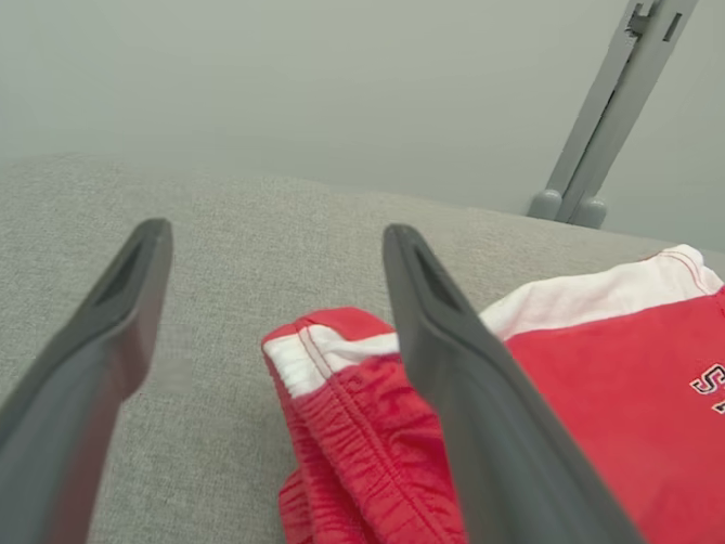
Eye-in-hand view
Give me the depth of the gathered waistband @ (371, 445). Answer in cm. Number only. 18.4
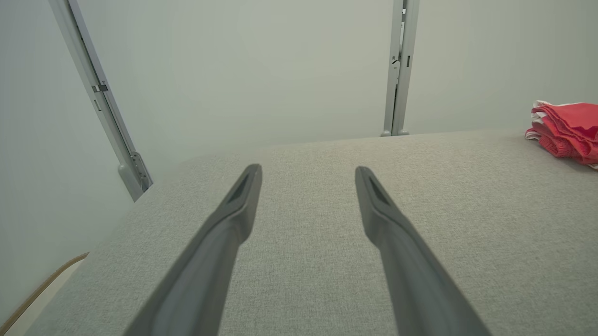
Give me the depth of the spot at (355, 316). Answer in cm. Number only. 20.6
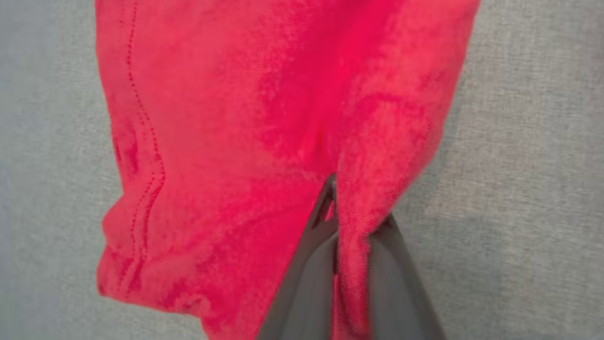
Give me the depth of the spot at (511, 300). Answer in cm. Number only. 12.9
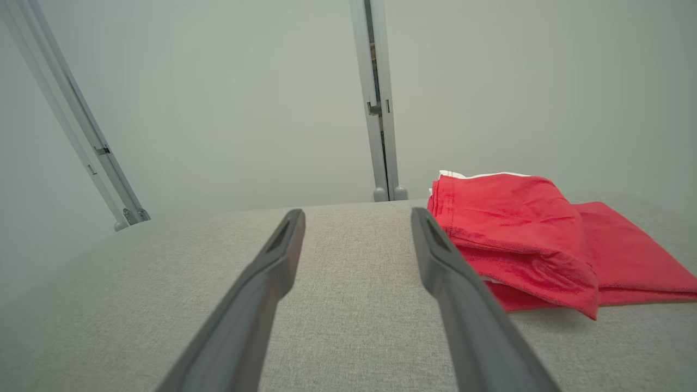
Give me the depth of the spot at (110, 124). Answer in cm. Number only. 92.8
